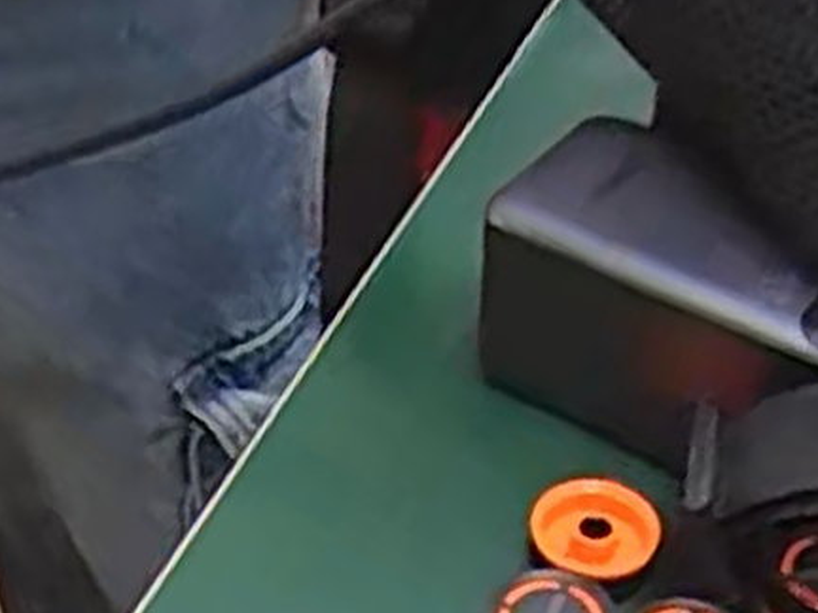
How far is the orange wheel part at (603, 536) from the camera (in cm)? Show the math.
Edges: (526, 529), (663, 529)
Actual span: about 2.8 cm
Span in pixels = 663 - 526 = 137 px
Focal length: about 1510 px
Depth = focal length * actual span / span in pixels = 1510 * 2.8 / 137 = 30.9 cm
